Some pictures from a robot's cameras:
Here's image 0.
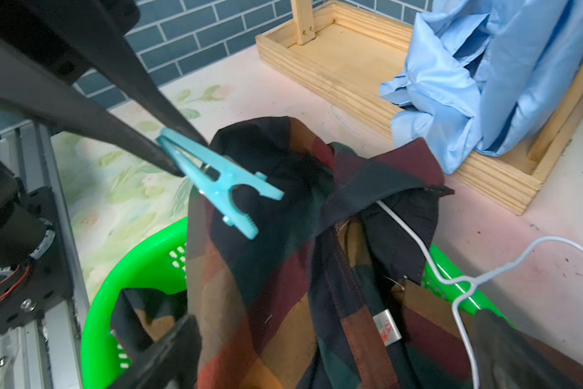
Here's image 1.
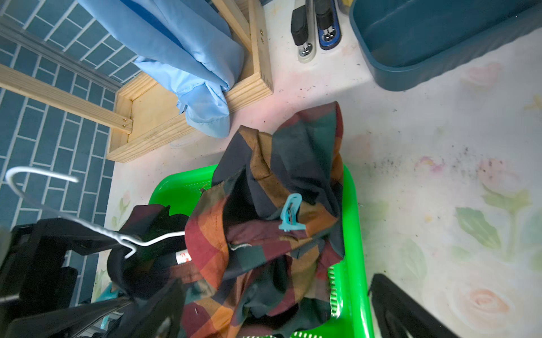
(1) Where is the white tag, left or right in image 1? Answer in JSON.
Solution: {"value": "left"}
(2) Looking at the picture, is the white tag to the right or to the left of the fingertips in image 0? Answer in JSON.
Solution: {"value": "right"}
